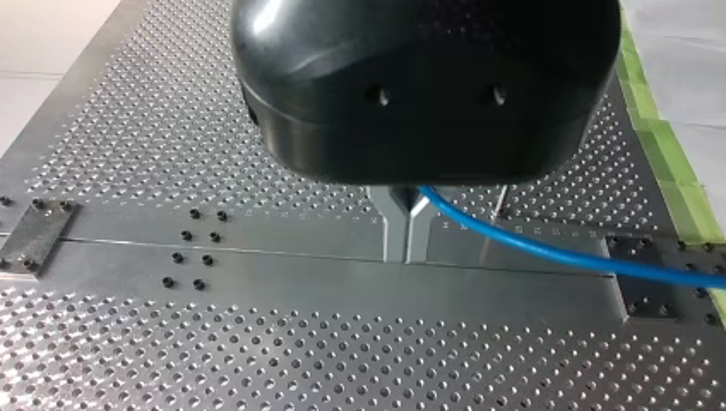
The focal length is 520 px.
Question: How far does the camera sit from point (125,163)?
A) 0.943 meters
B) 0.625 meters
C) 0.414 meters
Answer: B)

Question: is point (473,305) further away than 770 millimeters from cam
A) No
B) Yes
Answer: A)

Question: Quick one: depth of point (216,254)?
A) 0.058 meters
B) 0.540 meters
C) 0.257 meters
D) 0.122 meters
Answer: B)

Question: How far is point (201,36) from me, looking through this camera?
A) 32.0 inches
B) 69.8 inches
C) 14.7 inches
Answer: A)

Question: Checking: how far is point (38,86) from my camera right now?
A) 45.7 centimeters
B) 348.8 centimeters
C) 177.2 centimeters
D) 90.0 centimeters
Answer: C)

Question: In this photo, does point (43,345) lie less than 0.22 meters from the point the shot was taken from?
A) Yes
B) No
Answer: B)

